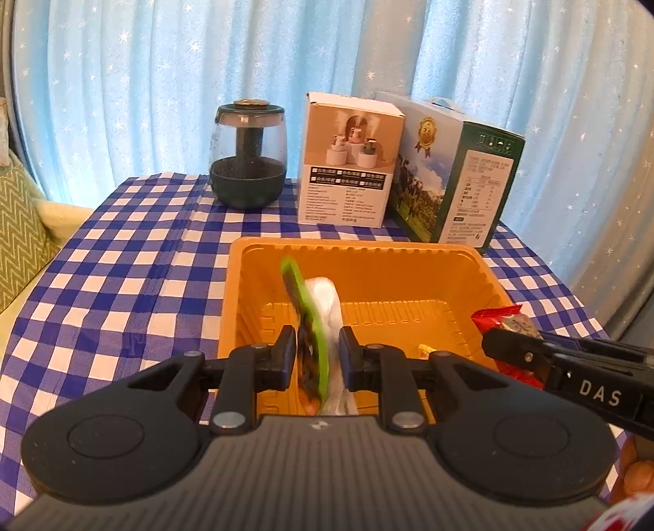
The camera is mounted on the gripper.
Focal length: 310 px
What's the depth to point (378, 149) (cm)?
40.5
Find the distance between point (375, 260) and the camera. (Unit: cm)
31.0
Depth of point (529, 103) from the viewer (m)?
0.572
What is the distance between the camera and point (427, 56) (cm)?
57.1
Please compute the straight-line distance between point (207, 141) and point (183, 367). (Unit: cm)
76.3
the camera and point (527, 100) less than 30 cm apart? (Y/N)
N.
